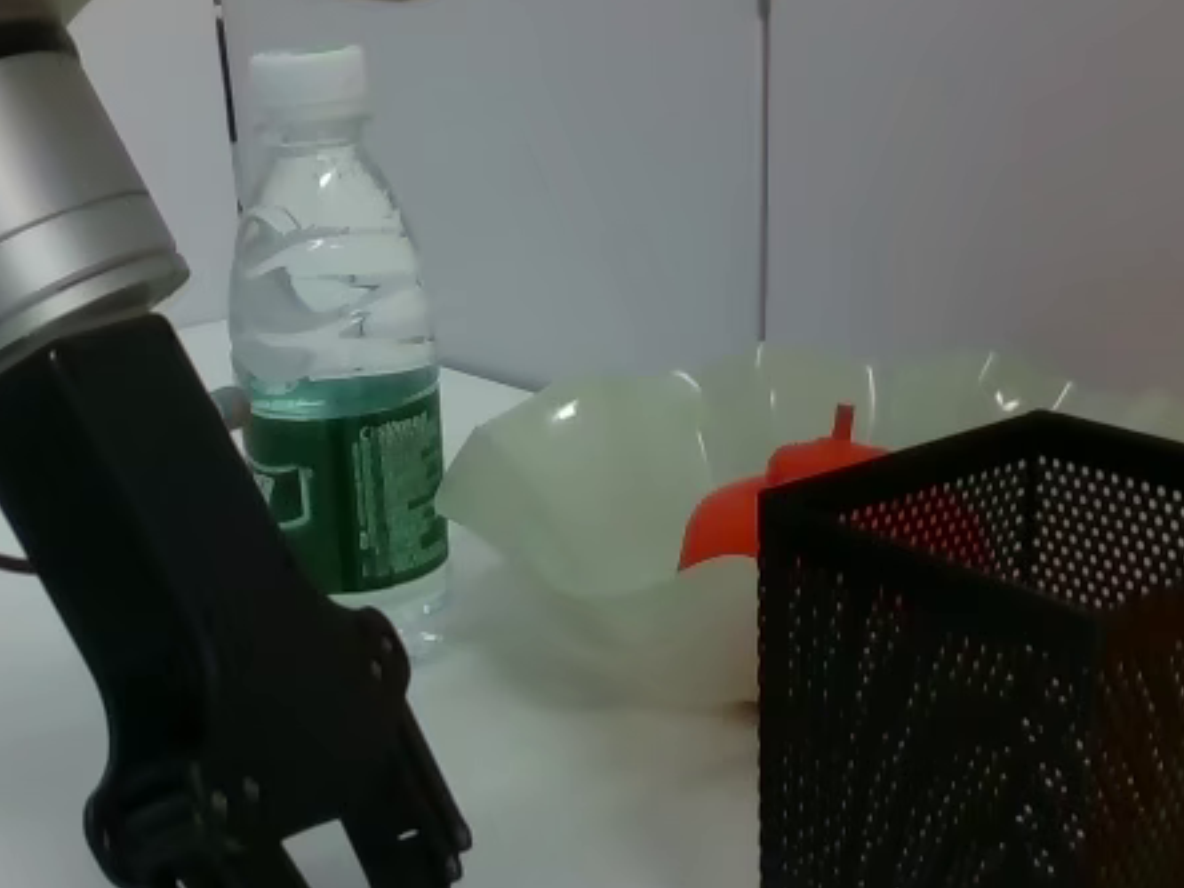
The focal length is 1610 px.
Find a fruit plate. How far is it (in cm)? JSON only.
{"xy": [585, 481], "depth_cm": 53.8}
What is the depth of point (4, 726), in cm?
47.1
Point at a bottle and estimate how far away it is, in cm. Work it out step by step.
Location: (334, 358)
Edge pixels: (235, 369), (434, 344)
Span in pixels = sqrt((434 - 235)^2 + (369 - 344)^2) = 201 px
Real span ≈ 5.7 cm
Depth = focal length * real span / span in pixels = 1610 * 5.7 / 201 = 45.7 cm
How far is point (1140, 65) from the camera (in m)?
0.475
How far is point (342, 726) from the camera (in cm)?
27.4
